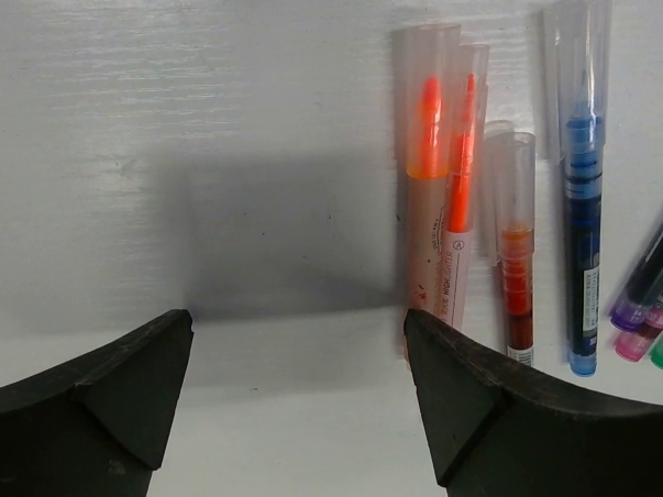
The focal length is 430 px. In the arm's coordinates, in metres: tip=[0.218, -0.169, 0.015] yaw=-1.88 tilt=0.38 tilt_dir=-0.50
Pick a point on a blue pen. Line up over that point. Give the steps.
Blue pen: at (581, 21)
Spot straight below the gripper: (296, 306)
Offset right in the picture ≈ 0.076 m
Offset up in the picture ≈ 0.089 m
Picture right, in the arm's axes = (cos(yaw), sin(yaw)) = (cos(-1.88), sin(-1.88)) = (-0.304, -0.953)
Picture up, in the arm's axes = (-sin(yaw), cos(yaw)) = (0.953, -0.304)
Move = offset right × picture right + offset up × picture up = 0.076 × (-0.304, -0.953) + 0.089 × (0.953, -0.304) = (0.062, -0.099) m
Goal = tip + move = (0.218, -0.169) + (0.062, -0.099) = (0.280, -0.268) m
Length of the move = √(0.062² + (-0.099)²) = 0.117 m
Lined up already (within 0.02 m)? 0.117 ≥ 0.02, so no
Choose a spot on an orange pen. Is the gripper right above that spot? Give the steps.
Orange pen: at (471, 76)
Spot straight below the gripper: (296, 306)
Offset right in the picture ≈ 0.049 m
Offset up in the picture ≈ 0.076 m
Picture right, in the arm's axes = (cos(yaw), sin(yaw)) = (cos(-1.88), sin(-1.88)) = (-0.304, -0.953)
Picture up, in the arm's axes = (-sin(yaw), cos(yaw)) = (0.953, -0.304)
Move = offset right × picture right + offset up × picture up = 0.049 × (-0.304, -0.953) + 0.076 × (0.953, -0.304) = (0.058, -0.070) m
Goal = tip + move = (0.218, -0.169) + (0.058, -0.070) = (0.276, -0.239) m
Length of the move = √(0.058² + (-0.070)²) = 0.091 m
Lined up (within 0.02 m)? 0.091 ≥ 0.02, so no
